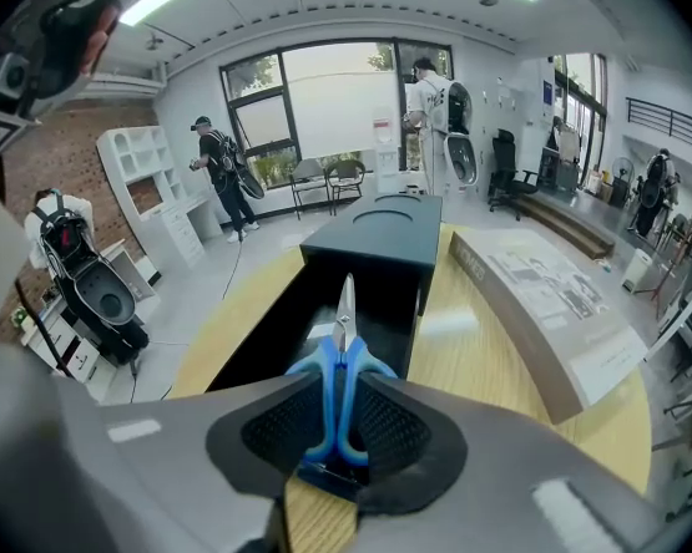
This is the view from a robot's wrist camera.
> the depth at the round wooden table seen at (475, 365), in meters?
It's about 0.148 m away.
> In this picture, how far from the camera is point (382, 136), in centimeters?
Depth: 203.0 cm.
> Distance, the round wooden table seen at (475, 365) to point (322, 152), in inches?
About 127.0 in apart.
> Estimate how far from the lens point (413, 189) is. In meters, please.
Roughly 2.525 m from the viewpoint.
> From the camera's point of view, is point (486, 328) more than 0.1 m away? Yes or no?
Yes
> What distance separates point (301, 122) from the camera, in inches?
It's about 90.3 in away.
